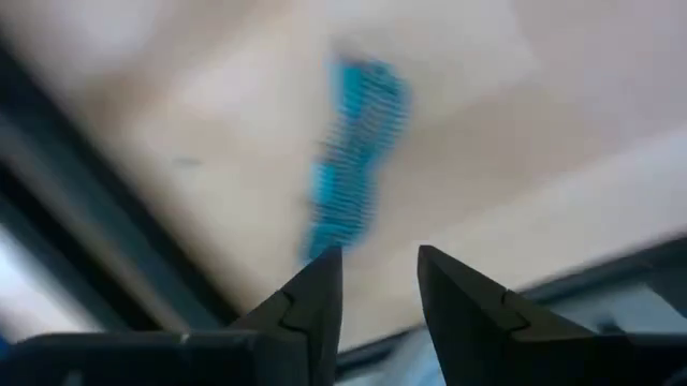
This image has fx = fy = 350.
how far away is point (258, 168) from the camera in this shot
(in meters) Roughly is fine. 0.17
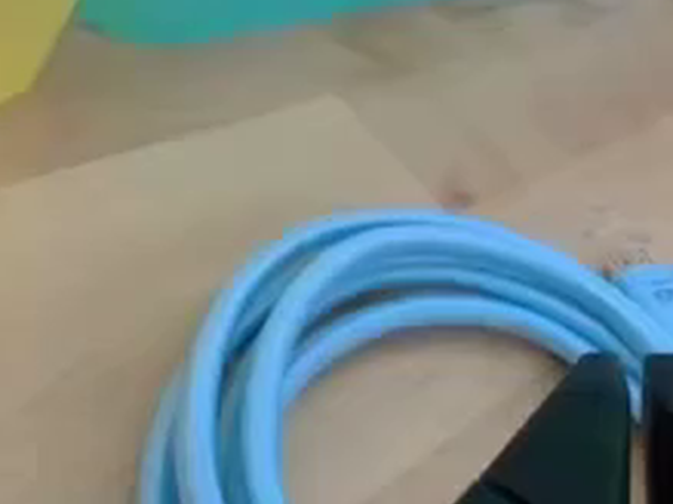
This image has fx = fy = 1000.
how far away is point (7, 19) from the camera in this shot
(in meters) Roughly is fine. 0.21
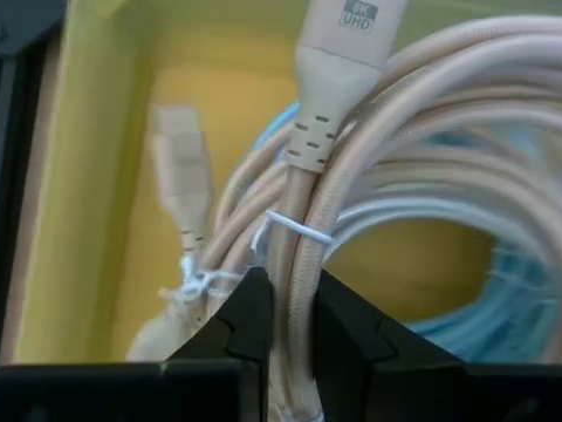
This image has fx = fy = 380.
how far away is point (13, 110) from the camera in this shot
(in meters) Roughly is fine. 0.16
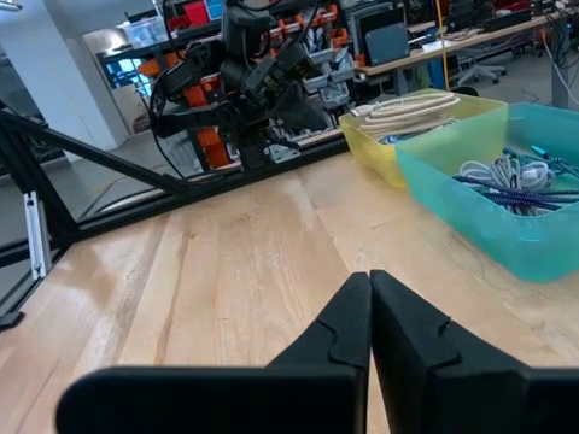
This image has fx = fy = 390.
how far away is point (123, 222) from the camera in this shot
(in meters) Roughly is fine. 0.74
